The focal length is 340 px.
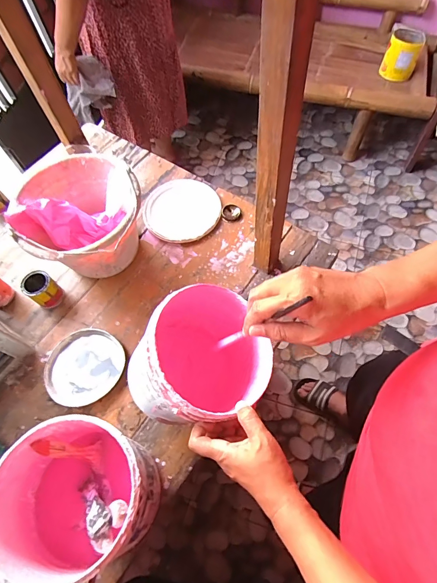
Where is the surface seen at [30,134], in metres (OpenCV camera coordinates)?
(-0.889, -0.744, 1.665)

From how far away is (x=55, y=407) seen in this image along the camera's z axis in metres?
0.65

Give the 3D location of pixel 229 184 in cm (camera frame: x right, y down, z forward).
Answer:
(6.3, -57.6, 185.8)

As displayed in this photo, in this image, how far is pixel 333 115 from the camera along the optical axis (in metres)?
2.06

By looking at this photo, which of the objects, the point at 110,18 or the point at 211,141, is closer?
the point at 110,18

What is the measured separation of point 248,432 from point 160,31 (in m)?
1.61

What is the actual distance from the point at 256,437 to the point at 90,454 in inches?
10.96

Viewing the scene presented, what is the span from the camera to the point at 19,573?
383 mm

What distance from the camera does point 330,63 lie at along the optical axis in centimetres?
180.2

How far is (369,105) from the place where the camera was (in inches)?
63.03

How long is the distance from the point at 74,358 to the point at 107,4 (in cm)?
128.1

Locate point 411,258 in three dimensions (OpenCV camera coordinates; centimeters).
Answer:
(20.0, -3.4, 35.2)

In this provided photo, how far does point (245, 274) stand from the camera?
0.74 metres

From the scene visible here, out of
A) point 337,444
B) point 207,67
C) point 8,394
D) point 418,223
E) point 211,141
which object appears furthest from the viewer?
point 211,141

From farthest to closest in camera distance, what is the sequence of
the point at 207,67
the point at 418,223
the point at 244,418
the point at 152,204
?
1. the point at 207,67
2. the point at 418,223
3. the point at 152,204
4. the point at 244,418

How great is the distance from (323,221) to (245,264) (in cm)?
108.3

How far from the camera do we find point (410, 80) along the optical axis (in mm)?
1659

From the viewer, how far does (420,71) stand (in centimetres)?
163.0

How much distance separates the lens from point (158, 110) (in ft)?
5.30

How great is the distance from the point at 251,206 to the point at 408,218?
1187mm

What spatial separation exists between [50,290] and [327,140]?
179.9 cm

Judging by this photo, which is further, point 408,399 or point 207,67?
point 207,67

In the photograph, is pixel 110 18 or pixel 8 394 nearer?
pixel 8 394
